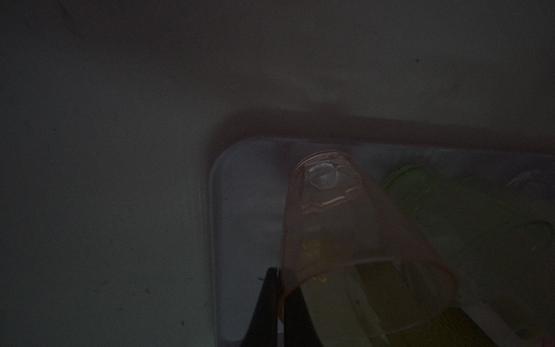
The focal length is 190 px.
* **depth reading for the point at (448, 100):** 15.0 centimetres
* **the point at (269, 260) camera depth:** 19.2 centimetres
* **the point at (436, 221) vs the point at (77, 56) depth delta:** 2.7 centimetres
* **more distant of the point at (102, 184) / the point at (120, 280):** The point at (120, 280)
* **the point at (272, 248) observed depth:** 18.5 centimetres
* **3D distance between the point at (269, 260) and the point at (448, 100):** 19.9 centimetres
